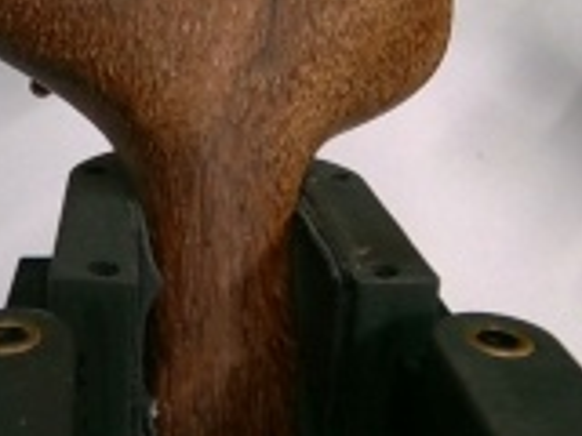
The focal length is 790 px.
Operator: Find the distance between the point at column 489, row 30 and the camera. (in centimeters) Format: JSON
Robot: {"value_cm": 43.3}
Operator: Guess how far the point at column 96, row 227 is from the lens. (in centimeters) Format: JSON
Robot: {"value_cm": 8.8}
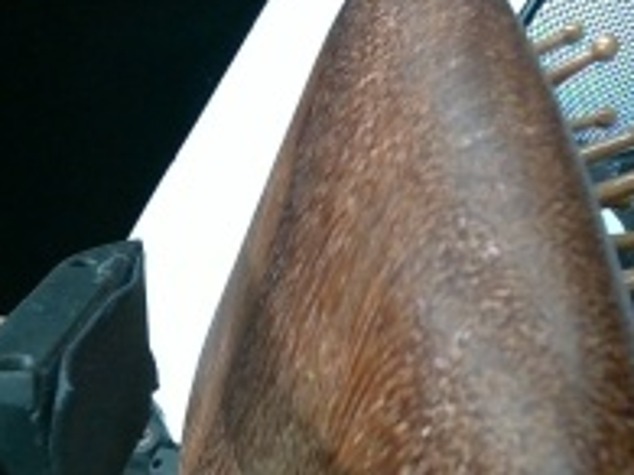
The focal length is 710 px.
Operator: Find the distance between the point at column 11, row 82 and the camera. (in centimeters) Format: JSON
Robot: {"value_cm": 122.8}
Operator: Guess how far the point at column 167, row 281 is from the lens. (in centimeters) Format: JSON
Robot: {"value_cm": 51.0}
